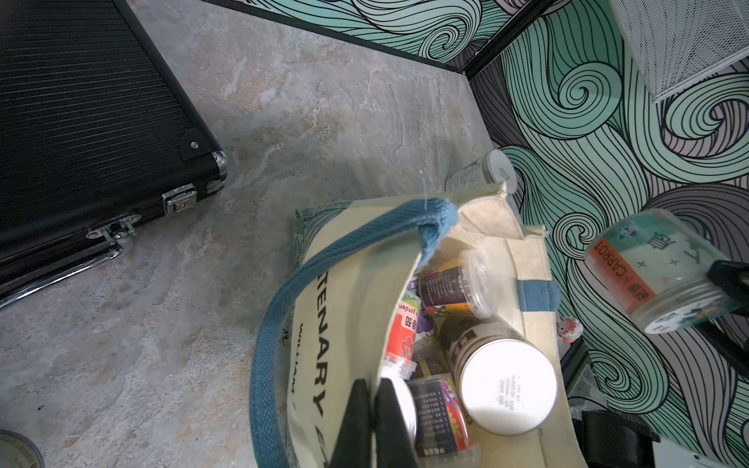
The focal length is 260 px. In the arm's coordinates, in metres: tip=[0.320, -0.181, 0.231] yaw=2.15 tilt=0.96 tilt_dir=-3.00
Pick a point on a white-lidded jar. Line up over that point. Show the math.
White-lidded jar: pixel (505, 377)
Where the gripper would land: (257, 361)
Offset right in the image ≈ 0.178 m
Offset up in the image ≈ -0.011 m
Image right, in the arm's axes = (cos(yaw), sin(yaw)) = (cos(2.15), sin(2.15)) = (-0.547, 0.837)
Image up, in the arm's axes = (-sin(yaw), cos(yaw)) = (-0.837, -0.547)
Move = offset right × image right + offset up × image up = 0.178 × (-0.547, 0.837) + (-0.011) × (-0.837, -0.547) = (-0.088, 0.155) m
New position = tip + move = (0.320, -0.181) + (-0.088, 0.155) = (0.232, -0.026) m
Length of the move = √((-0.088)² + 0.155²) = 0.178 m
Lined up already (within 0.02 m)? 0.178 ≥ 0.02, so no
